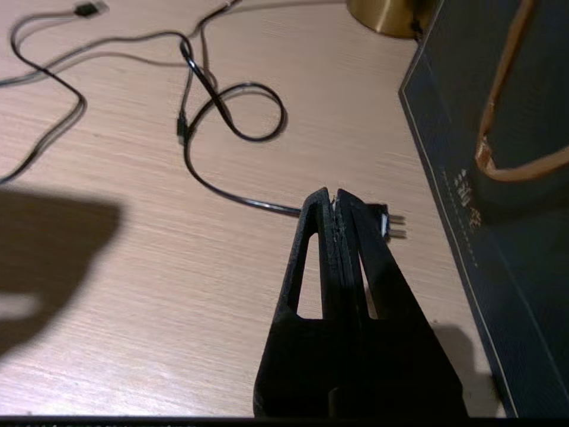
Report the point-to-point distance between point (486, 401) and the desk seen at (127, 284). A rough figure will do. It comes to 26 cm.
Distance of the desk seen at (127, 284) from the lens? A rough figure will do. It's 28 cm away.
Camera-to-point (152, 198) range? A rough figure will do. Roughly 31 cm.
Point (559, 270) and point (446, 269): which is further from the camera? Point (446, 269), it's more distant.
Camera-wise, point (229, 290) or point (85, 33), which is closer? It looks like point (229, 290) is nearer.
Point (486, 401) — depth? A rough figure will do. Around 26 cm.
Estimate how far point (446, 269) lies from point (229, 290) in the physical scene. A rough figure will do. Somewhere around 17 cm.
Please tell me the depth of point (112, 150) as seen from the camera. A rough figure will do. Roughly 33 cm from the viewpoint.
